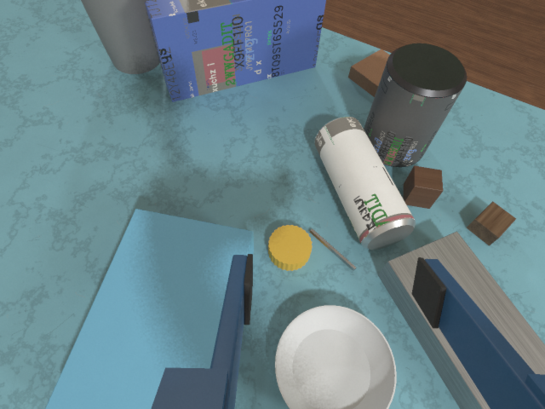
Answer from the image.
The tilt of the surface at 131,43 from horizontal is 85 deg.
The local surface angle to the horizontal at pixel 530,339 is 0 deg.
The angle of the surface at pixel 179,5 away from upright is 90 deg.
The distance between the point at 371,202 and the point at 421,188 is 6.7 cm.
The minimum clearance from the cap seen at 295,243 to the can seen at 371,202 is 4.2 cm.
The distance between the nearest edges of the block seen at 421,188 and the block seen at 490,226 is 4.0 cm.
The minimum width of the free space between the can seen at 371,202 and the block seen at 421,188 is 1.8 cm.
